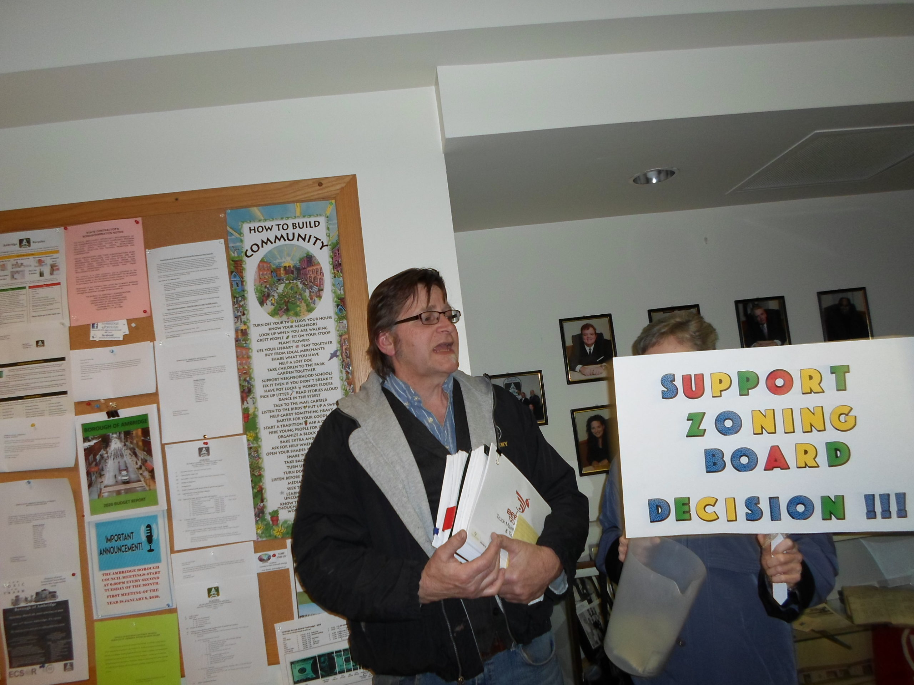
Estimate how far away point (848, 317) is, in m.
2.87
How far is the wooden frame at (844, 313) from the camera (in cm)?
287.8
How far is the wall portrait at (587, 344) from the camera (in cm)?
279.9
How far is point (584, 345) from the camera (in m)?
2.79
